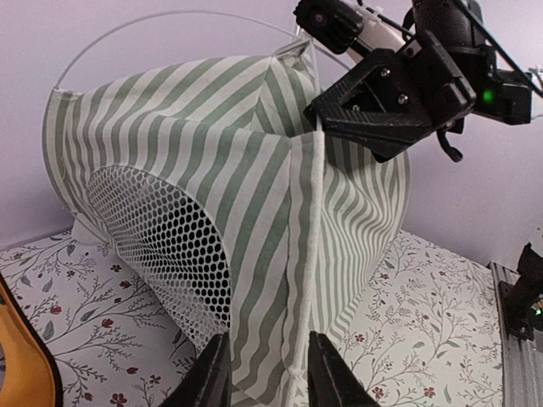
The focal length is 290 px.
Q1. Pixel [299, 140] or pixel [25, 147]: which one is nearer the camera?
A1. pixel [299, 140]

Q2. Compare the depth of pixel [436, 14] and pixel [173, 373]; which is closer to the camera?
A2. pixel [436, 14]

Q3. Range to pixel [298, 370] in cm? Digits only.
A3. 12.8

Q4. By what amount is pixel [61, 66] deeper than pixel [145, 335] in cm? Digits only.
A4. 5.6

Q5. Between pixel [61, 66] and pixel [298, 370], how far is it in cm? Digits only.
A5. 50.5

